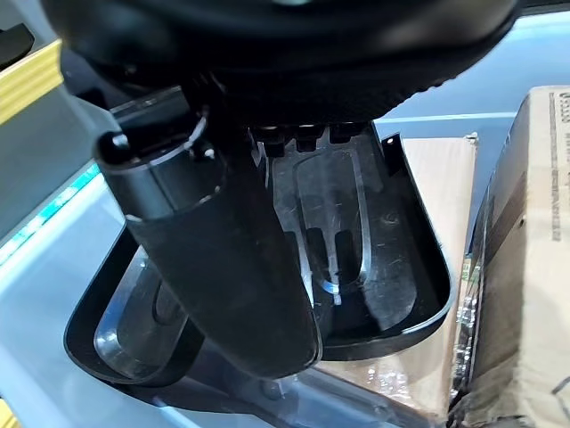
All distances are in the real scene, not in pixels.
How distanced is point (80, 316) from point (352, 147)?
29.9 centimetres

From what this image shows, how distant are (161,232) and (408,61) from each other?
0.06m

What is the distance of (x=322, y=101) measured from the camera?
62 mm

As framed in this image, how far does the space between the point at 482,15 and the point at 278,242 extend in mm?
59

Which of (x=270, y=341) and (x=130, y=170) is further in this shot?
(x=270, y=341)

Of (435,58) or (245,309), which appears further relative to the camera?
(245,309)

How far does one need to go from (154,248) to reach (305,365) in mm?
61

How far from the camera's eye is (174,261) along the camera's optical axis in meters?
0.06

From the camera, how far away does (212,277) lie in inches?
2.58

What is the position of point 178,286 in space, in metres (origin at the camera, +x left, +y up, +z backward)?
(0.026, -0.016, -0.067)

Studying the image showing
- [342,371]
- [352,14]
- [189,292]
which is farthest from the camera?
[342,371]

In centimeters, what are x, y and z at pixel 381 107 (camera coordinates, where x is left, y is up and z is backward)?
(-2.3, 2.7, -6.5)

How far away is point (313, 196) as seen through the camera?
0.694 feet

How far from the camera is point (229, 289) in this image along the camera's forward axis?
68mm

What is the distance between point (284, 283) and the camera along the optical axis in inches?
2.94

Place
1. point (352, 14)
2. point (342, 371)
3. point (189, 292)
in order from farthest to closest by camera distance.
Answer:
point (342, 371)
point (189, 292)
point (352, 14)

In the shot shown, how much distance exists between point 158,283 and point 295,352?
24.6 cm

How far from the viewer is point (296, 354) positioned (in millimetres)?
85

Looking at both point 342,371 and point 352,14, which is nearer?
point 352,14

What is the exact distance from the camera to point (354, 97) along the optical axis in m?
0.06

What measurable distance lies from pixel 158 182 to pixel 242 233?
21 millimetres

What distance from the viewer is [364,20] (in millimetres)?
44

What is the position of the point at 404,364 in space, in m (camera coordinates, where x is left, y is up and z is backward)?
(-0.074, -0.087, -0.165)
